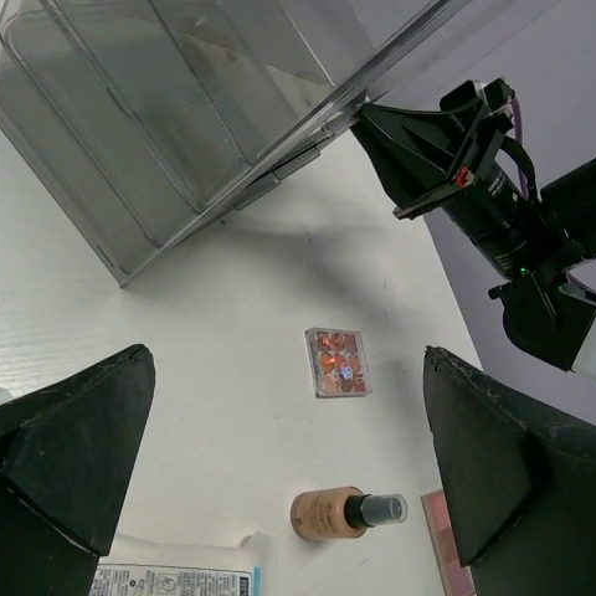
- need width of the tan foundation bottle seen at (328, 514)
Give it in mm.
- 35 mm or so.
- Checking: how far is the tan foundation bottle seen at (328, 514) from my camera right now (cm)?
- The camera is 35.6 cm from the tan foundation bottle seen at (328, 514).
